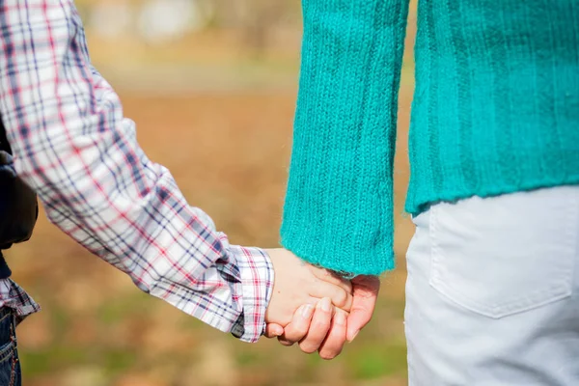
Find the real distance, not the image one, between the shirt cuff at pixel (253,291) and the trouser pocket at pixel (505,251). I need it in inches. Around 11.2 inches, point to point.
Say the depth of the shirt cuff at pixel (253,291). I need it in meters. Its depth is about 1.188 meters.
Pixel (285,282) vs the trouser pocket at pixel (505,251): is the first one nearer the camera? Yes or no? No.
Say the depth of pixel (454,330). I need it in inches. 41.1 inches from the camera.
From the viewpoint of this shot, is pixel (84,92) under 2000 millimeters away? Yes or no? Yes.
